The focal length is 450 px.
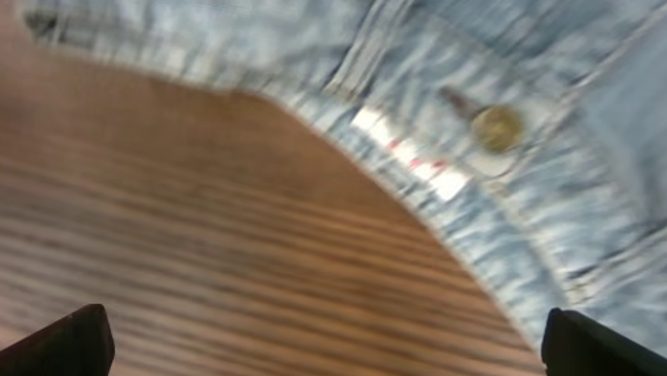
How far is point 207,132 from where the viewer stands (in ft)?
0.623

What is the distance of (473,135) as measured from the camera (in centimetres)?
16.5

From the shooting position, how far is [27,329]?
0.209 m

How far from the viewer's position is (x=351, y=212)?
0.190 meters

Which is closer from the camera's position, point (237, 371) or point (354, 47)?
point (354, 47)

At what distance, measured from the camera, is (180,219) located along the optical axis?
7.71 inches

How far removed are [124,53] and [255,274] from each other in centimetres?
10.2

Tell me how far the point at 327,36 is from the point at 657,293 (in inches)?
6.10

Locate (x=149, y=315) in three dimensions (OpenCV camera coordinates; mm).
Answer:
(-82, 56, 203)

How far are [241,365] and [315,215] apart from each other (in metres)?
0.075

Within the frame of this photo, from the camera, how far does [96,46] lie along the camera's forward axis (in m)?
0.155

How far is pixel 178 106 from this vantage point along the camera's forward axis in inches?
7.45

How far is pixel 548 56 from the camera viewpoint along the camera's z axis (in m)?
0.156

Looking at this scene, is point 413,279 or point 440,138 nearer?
point 440,138

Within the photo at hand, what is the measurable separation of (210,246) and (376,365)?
88mm

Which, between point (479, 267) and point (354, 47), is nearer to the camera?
point (354, 47)

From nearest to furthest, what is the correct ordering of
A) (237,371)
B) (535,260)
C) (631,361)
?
(631,361) < (535,260) < (237,371)

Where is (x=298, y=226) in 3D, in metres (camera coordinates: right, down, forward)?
(-0.015, 0.016, 0.193)

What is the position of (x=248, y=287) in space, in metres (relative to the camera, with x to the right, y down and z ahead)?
(-0.037, 0.043, 0.198)

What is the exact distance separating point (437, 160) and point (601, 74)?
0.065 meters

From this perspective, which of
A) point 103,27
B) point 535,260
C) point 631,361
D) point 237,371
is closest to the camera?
point 631,361

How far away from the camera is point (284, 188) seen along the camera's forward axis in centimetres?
19.1

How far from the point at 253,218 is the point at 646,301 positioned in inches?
6.18
